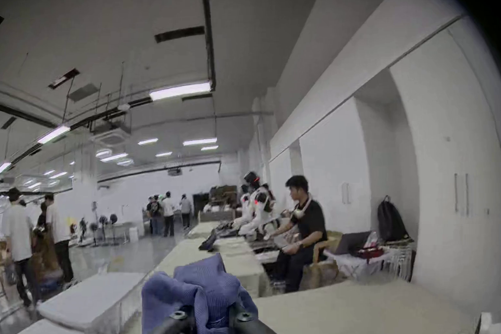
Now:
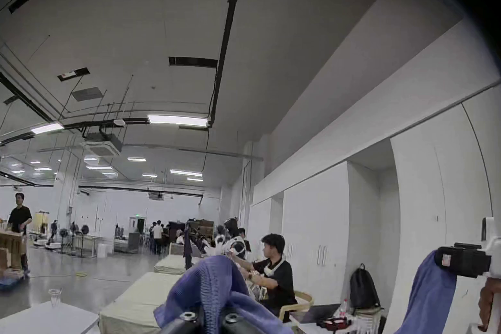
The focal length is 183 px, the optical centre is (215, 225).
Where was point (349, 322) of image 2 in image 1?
[382, 250]
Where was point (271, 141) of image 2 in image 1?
[277, 94]
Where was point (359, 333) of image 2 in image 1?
[393, 266]
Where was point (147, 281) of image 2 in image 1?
[181, 250]
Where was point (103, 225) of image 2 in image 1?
[130, 211]
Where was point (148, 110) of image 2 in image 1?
[148, 89]
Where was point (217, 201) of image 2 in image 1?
[236, 165]
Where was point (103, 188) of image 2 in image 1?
[122, 177]
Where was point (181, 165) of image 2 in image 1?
[193, 135]
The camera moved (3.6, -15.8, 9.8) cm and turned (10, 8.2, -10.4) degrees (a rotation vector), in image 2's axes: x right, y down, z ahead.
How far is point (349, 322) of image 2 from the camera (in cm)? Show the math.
Match in image 1: (382, 250)
Lens distortion: too large to triangulate
Estimated depth ≈ 108.9 cm
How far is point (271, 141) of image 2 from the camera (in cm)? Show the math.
Match in image 1: (277, 94)
Lens distortion: too large to triangulate
Estimated depth ≈ 608.9 cm
